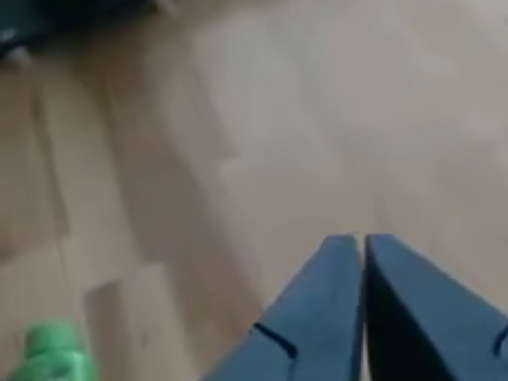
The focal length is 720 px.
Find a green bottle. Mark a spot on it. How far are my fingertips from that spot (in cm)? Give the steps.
Where the fingertips would meet: at (372, 257), depth ≈ 10.9 cm
Green bottle: at (52, 379), depth ≈ 31.4 cm
Ahead = object depth - fingertip depth = 31.4 - 10.9 = 20.5 cm
Right of the fingertips ≈ -12.0 cm
Down from the fingertips ≈ 8.9 cm
Straight-line distance = √(ahead² + right² + down²) = √(20.5² + (-12.0)² + 8.9²) = 25.4 cm
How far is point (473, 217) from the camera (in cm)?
35.4
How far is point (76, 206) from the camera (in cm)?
40.8
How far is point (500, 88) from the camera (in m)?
0.40
